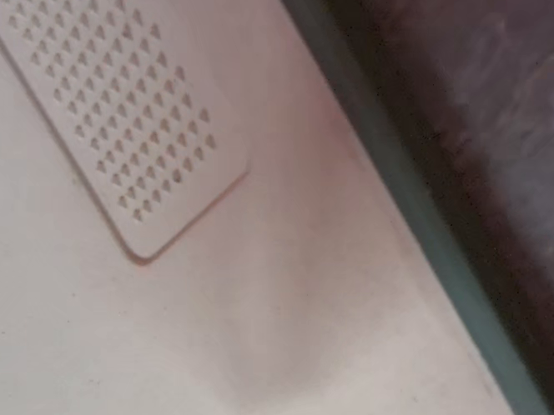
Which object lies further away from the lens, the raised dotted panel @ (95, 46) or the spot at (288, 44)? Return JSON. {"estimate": "raised dotted panel @ (95, 46)"}
